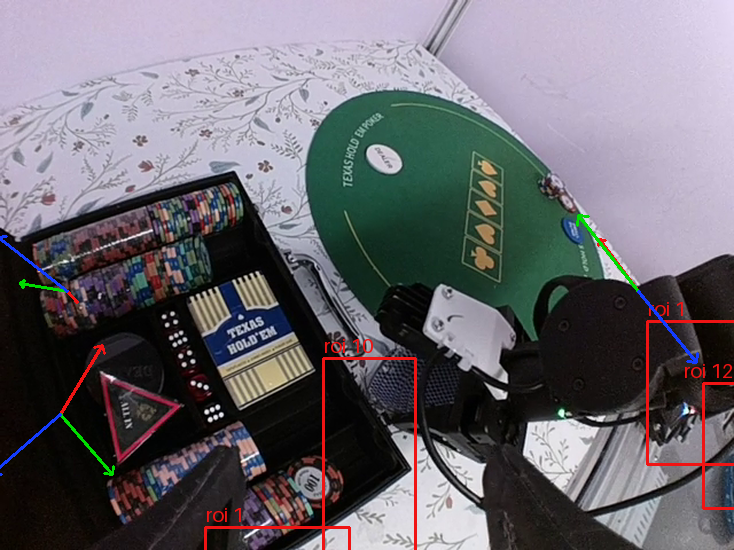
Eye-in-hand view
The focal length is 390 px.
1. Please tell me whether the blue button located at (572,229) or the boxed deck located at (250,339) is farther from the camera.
Between the boxed deck located at (250,339) and the blue button located at (572,229), the one that lies farther from the camera is the blue button.
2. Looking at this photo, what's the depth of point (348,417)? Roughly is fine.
The depth of point (348,417) is 28 centimeters.
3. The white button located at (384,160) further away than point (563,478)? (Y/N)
Y
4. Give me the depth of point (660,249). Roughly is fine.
Point (660,249) appears at a camera distance of 58 centimeters.
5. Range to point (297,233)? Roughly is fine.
Along the camera's viewing axis, point (297,233) is 37 centimeters out.
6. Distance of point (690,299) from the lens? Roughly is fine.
Measured from the camera, point (690,299) is 16 centimeters away.
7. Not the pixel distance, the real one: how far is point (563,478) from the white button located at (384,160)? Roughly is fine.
The actual distance between point (563,478) and the white button located at (384,160) is close to 42 centimeters.
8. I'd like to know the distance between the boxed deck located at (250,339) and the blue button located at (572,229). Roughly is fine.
The boxed deck located at (250,339) and the blue button located at (572,229) are 52 centimeters apart.
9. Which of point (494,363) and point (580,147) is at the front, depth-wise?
Between point (494,363) and point (580,147), the one closer to the camera is point (494,363).
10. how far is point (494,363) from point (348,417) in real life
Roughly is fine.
The vector from point (348,417) to point (494,363) has a length of 12 centimeters.
